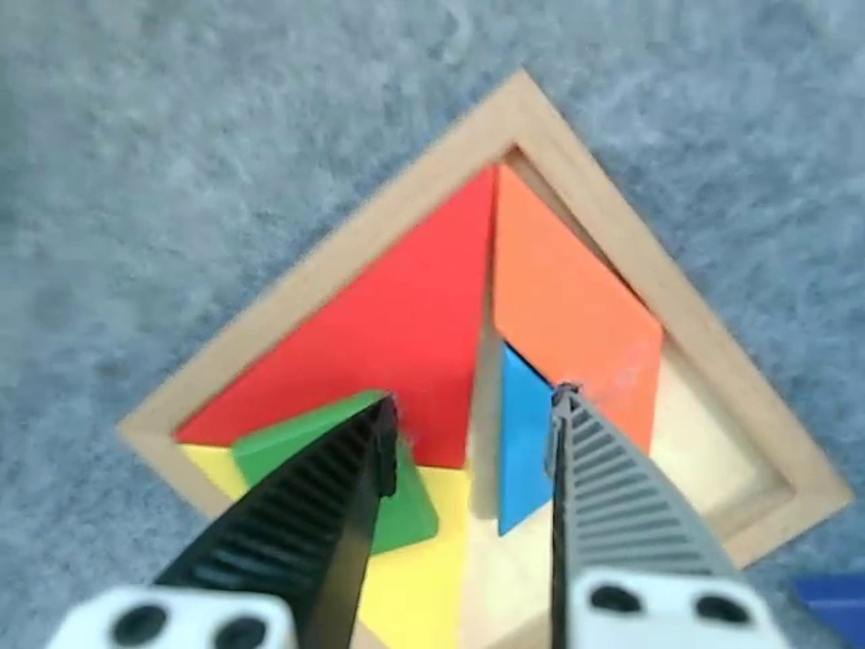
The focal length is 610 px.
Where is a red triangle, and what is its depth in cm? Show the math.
Position in the image: (400, 327)
Edge pixels: (332, 300), (464, 456)
Span in pixels = √((464 − 332)² + (456 − 300)²) = 204 px
True span ≈ 4.5 cm
Depth = focal length × true span ÷ span in pixels = 610 × 4.5 ÷ 204 = 13.5 cm
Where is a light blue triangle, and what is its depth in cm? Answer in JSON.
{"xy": [523, 483], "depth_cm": 13.7}
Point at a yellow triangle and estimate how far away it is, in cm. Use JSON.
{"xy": [214, 460], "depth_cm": 14.0}
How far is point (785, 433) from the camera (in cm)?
13.2
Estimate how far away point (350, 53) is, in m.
0.123
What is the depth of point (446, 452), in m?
0.135
